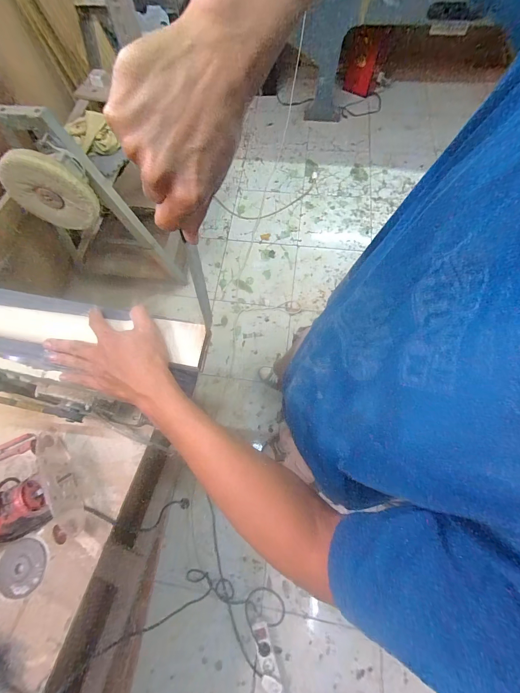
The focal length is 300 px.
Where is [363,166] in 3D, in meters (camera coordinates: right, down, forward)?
(0.606, -1.084, 1.815)

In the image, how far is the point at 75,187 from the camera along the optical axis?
2.624ft

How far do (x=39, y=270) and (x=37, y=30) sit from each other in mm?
1002

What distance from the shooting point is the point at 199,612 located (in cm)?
103.2

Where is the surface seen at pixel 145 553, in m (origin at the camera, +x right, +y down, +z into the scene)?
(-0.389, 0.685, 0.997)

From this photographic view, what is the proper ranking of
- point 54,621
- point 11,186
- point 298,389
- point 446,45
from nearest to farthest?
point 298,389 < point 54,621 < point 11,186 < point 446,45

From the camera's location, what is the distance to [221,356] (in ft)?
4.679

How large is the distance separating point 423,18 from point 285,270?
140.6cm

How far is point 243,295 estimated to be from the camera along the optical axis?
5.004ft

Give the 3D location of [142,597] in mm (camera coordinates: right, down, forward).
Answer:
(-418, 878, 1057)

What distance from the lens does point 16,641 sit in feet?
1.610

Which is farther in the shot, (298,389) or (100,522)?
(100,522)

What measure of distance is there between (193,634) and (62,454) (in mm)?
877

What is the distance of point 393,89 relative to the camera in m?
1.992

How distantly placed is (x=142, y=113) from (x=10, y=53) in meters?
1.754

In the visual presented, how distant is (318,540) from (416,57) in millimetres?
2755

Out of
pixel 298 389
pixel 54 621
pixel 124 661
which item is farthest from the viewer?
pixel 124 661

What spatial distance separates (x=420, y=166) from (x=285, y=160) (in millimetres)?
818

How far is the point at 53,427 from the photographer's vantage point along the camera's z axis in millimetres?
618

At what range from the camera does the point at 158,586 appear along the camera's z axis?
1.082m

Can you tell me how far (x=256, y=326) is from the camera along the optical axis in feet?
4.851

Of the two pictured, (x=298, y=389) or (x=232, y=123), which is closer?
(x=232, y=123)

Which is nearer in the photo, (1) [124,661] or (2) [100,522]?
(2) [100,522]
